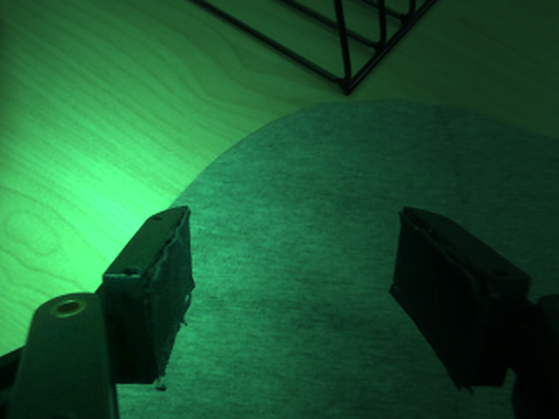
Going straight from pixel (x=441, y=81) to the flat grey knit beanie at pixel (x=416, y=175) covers 6.5 centimetres.
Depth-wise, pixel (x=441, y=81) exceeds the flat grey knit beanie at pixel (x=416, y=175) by 3.4 centimetres.
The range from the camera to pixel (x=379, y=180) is 15.7 centimetres.
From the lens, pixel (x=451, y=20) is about 21.7 centimetres away.
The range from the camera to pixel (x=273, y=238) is 14.3 centimetres.
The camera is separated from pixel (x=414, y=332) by 13.2 centimetres.
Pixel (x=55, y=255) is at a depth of 13.5 centimetres.
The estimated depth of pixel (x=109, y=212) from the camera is 14.4 centimetres.
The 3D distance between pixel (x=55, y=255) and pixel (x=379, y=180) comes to 12.8 centimetres.
